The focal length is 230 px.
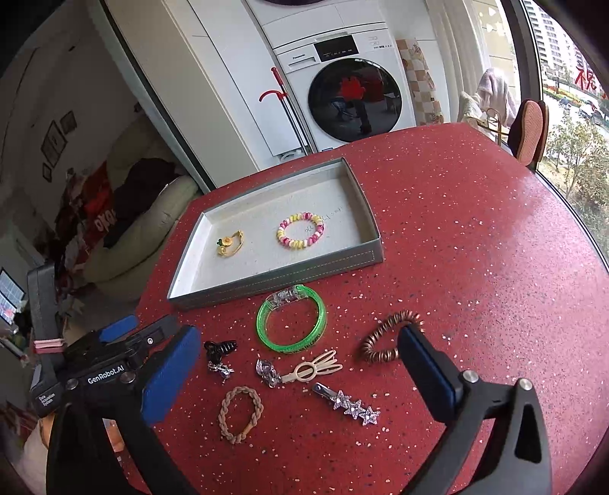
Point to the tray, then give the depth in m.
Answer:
[274, 284], 0.268 m

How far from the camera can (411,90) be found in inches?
36.11

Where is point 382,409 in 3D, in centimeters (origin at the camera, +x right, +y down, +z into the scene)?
(6.8, 12.1, 15.3)

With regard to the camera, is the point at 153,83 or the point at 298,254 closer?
the point at 298,254

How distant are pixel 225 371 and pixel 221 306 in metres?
0.099

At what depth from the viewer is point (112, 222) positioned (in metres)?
1.498

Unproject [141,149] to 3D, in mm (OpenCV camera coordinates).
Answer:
(-1065, -750, 1200)

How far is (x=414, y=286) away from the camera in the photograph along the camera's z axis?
0.697ft

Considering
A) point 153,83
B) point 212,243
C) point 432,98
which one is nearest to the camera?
point 212,243

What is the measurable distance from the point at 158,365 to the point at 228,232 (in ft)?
1.155

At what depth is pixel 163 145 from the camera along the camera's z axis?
1.219m

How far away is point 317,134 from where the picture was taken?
1.150 m

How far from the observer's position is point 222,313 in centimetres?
28.8

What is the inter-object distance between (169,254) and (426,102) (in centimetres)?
141.1

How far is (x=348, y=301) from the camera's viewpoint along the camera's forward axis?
0.233m

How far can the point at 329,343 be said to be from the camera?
211 millimetres

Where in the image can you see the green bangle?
[291, 323]

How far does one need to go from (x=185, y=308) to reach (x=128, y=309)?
1474mm

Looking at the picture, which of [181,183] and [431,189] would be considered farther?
[181,183]
